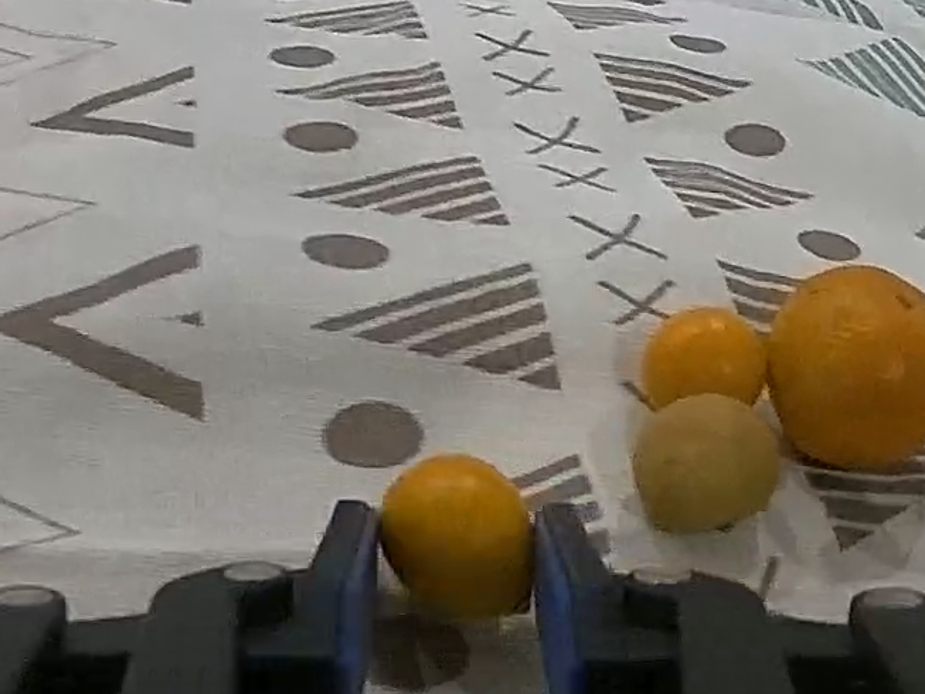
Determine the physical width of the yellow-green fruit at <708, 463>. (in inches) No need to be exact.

approximately 1 in

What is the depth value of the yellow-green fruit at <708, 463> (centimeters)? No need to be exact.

approximately 18 cm

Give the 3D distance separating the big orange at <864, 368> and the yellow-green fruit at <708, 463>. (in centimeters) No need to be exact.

approximately 4 cm

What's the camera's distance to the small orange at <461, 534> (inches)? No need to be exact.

approximately 6 in

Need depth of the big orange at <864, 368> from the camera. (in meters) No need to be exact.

approximately 0.19 m

